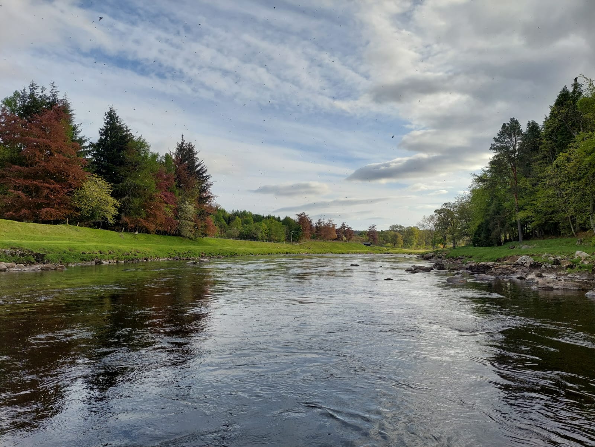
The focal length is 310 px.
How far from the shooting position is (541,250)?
1237 inches

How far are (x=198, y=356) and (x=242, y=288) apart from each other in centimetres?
1120

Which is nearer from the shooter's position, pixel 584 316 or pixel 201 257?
pixel 584 316

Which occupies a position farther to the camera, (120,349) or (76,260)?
(76,260)

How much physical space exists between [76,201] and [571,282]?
188 feet

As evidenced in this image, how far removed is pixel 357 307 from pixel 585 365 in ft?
24.3

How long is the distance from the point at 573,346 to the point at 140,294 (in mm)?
15924

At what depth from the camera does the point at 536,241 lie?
40906 mm

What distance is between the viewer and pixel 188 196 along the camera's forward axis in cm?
7581

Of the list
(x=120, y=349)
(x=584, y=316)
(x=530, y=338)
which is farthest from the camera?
(x=584, y=316)

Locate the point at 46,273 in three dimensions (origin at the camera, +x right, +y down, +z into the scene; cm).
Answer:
(-1793, 357, 2247)

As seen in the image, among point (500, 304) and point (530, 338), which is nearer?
point (530, 338)

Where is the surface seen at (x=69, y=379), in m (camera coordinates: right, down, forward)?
(-3.94, 2.69, 5.44)

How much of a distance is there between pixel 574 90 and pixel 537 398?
5235cm

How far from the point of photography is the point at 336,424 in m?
4.29

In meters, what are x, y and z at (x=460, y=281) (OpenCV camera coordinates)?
(11.65, 4.17, 22.53)

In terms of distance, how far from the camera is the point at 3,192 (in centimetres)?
4369

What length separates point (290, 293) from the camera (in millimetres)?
16484

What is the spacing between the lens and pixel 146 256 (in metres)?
41.0

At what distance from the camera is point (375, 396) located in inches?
201

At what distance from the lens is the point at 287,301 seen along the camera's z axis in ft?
45.3

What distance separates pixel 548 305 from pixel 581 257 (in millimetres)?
15124

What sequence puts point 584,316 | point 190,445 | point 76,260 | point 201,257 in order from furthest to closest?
point 201,257, point 76,260, point 584,316, point 190,445
